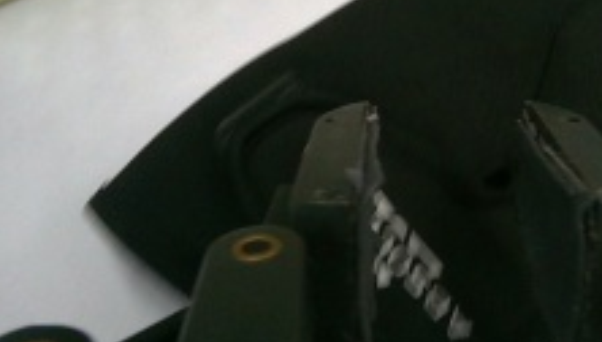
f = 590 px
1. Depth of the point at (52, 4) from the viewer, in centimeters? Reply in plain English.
Seen from the camera, the point at (52, 4) lies at a depth of 18.9 cm.
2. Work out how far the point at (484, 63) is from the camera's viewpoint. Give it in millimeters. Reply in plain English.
The point at (484, 63) sits 143 mm from the camera.
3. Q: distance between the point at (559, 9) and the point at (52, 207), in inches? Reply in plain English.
The segment joining the point at (559, 9) and the point at (52, 207) has a length of 5.6 in.
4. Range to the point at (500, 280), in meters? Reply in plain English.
The depth of the point at (500, 280) is 0.105 m.
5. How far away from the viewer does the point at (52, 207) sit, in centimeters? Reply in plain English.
Measured from the camera, the point at (52, 207) is 16.0 cm away.
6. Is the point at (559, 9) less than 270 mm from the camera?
Yes
